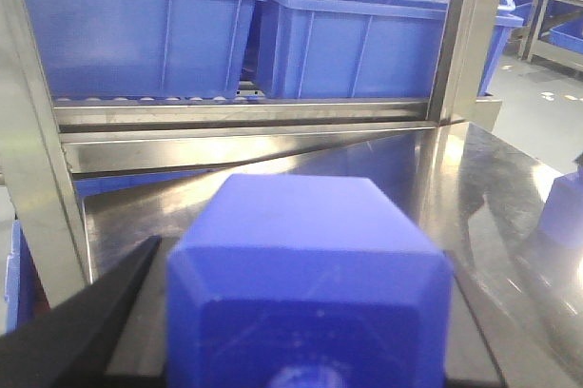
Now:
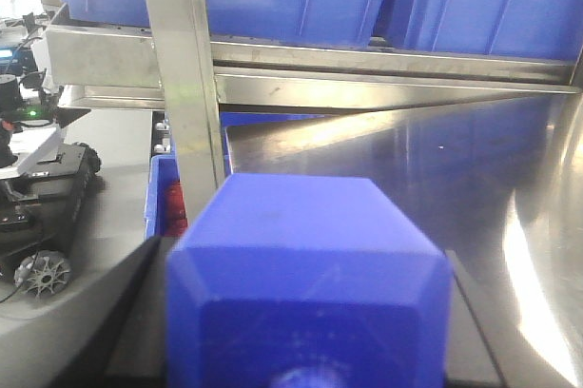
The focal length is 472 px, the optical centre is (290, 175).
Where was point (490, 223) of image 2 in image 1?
hidden
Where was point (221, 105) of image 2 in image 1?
[73, 174]
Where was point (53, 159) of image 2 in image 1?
out of view
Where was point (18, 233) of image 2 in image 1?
out of view
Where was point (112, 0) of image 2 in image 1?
out of view
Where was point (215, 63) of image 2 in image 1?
[62, 128]
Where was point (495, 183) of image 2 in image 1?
hidden
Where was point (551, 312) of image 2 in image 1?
hidden
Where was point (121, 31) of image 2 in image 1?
out of view
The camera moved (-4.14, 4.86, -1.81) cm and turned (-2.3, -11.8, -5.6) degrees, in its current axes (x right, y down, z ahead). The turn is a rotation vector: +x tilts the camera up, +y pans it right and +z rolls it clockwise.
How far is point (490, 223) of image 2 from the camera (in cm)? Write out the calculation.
Same point in image 1: hidden, so can't triangulate
Depth by eye ≈ 45.6 cm
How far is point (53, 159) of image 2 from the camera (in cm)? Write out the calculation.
Same point in image 1: out of view, so can't triangulate
Depth by eye ≈ 166.4 cm
